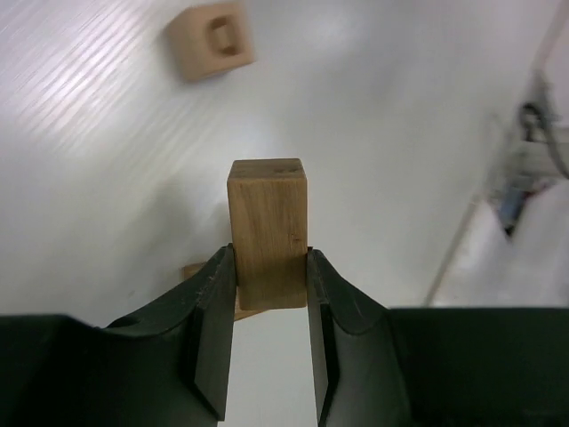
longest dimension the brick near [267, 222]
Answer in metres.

About 0.07 m.

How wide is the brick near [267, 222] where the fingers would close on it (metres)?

That'd be about 0.03 m.

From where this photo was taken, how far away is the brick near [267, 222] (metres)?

It's about 0.14 m away.

